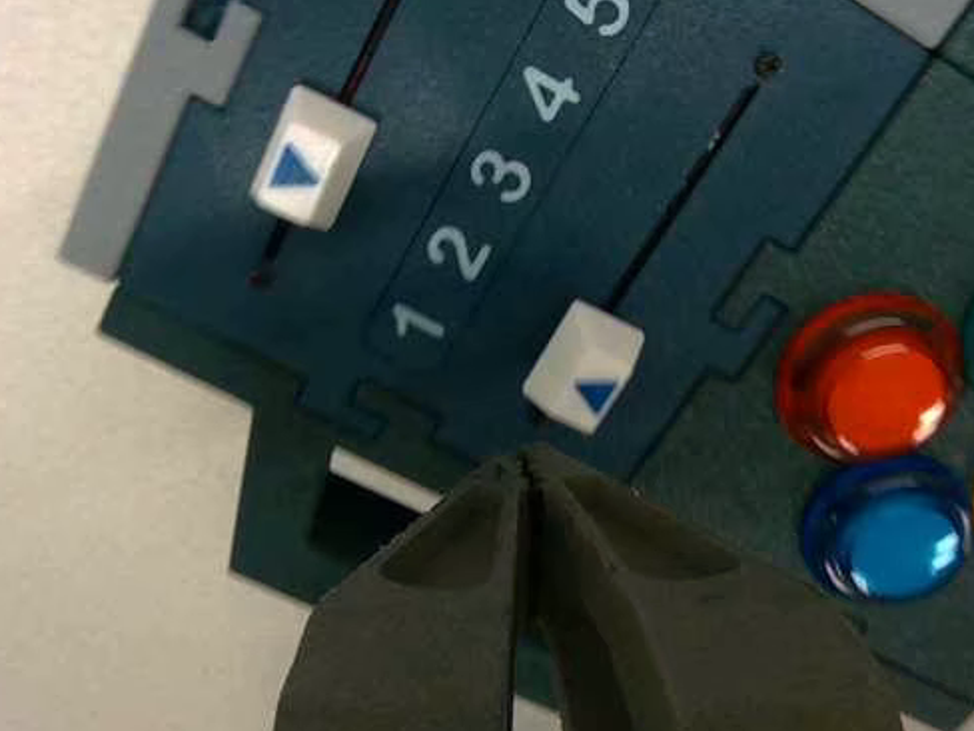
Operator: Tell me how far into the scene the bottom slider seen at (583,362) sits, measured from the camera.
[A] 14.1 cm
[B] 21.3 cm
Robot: A
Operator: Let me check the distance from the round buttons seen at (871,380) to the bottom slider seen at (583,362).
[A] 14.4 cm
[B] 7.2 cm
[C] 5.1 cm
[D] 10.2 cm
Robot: C
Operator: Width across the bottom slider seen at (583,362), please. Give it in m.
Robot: 0.015 m
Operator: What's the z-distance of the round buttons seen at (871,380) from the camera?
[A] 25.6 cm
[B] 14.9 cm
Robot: B
